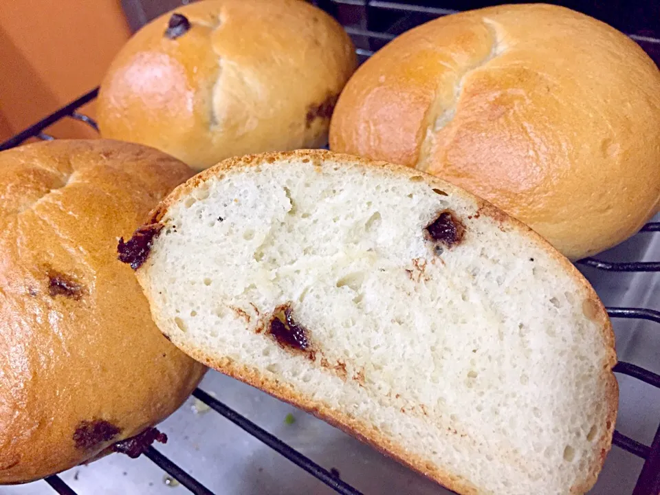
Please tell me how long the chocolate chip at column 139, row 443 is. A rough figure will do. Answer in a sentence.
My estimate is 1 centimetre.

